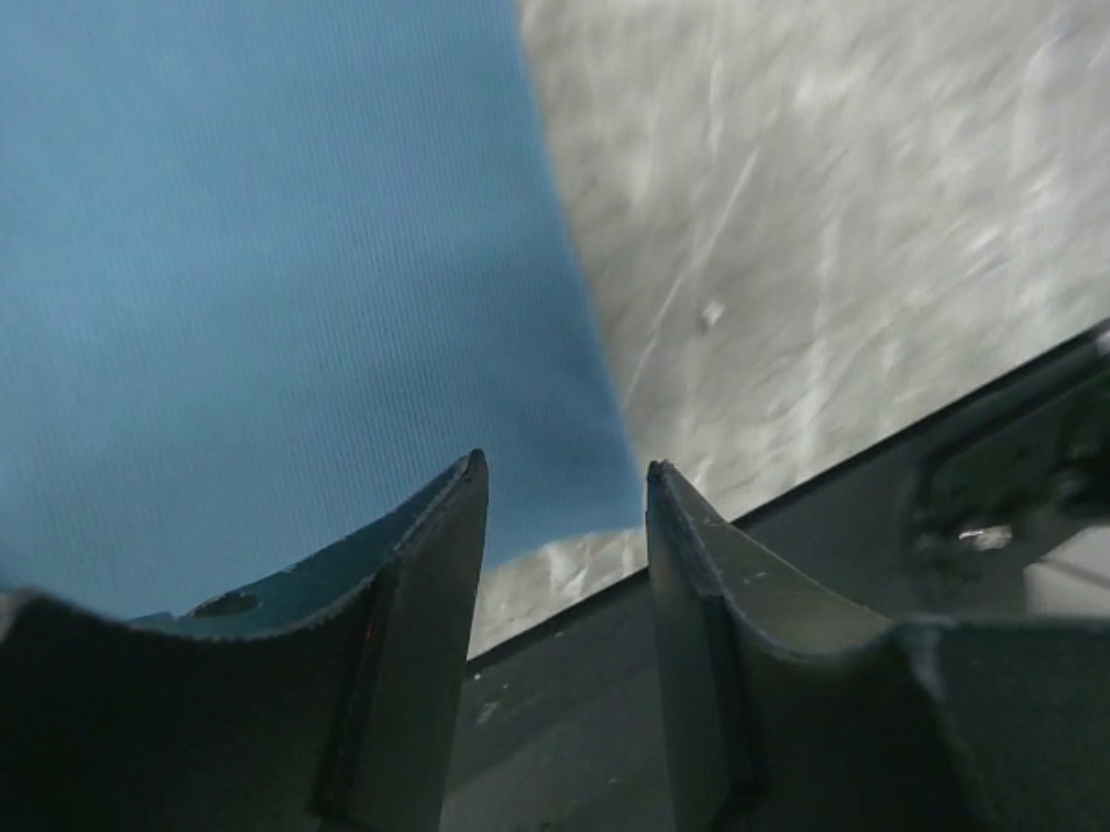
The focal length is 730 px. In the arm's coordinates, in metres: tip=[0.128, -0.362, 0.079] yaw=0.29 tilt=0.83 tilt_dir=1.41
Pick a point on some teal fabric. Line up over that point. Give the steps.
Teal fabric: pixel (291, 286)
Where the gripper would land: (470, 414)
Gap right in the image ≈ -0.047 m
Gap up in the image ≈ 0.037 m
Image right, in the arm's axes = (cos(yaw), sin(yaw)) = (cos(0.29), sin(0.29)) = (0.958, 0.286)
Image up, in the arm's axes = (-sin(yaw), cos(yaw)) = (-0.286, 0.958)
Move = gap right * image right + gap up * image up = -0.047 * (0.958, 0.286) + 0.037 * (-0.286, 0.958) = (-0.056, 0.022) m
Goal = tip + move = (0.128, -0.362) + (-0.056, 0.022) = (0.072, -0.340) m
Length of the move = sqrt((-0.056)^2 + 0.022^2) = 0.060 m
Already lined up (within 0.02 m)? 0.060 >= 0.02, so no
